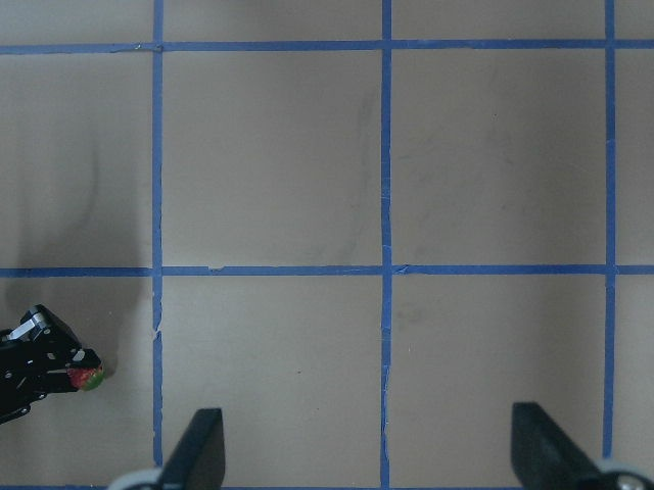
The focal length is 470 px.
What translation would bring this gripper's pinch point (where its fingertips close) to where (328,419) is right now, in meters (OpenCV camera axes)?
(-0.012, 0.126, 0.344)

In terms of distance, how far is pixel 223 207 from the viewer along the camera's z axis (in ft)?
1.644

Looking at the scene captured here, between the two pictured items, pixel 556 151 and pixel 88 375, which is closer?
pixel 88 375

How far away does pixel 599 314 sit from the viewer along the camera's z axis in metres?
0.500

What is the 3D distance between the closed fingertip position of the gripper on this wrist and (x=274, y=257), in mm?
351

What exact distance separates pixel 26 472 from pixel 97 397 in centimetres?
11.4

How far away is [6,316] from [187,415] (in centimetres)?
22.0

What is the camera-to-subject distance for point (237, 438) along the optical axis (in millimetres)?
505

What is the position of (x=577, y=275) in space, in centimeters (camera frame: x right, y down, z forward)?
(26.3, 3.0, 49.9)

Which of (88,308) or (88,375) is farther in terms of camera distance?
(88,308)

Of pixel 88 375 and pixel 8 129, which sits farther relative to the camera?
pixel 8 129

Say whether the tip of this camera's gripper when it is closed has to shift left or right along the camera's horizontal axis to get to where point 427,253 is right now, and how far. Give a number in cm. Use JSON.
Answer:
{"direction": "right", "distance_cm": 9.2}

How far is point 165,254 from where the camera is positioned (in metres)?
0.502

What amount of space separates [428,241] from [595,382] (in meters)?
0.232

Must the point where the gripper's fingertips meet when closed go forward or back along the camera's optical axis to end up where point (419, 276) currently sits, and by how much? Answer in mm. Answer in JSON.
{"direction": "forward", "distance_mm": 341}

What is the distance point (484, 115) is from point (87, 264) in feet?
1.470

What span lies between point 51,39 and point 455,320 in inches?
20.49

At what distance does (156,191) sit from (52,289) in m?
0.153

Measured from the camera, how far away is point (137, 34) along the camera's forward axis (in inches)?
19.63

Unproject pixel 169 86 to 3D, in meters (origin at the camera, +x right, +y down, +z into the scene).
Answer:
(-0.168, -0.169, 0.499)

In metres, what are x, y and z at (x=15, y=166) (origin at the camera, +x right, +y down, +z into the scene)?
(-0.332, -0.085, 0.501)

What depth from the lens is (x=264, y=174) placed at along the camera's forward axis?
0.500 meters

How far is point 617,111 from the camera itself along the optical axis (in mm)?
496

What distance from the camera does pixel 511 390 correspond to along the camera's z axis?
1.648ft

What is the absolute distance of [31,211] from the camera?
19.76 inches
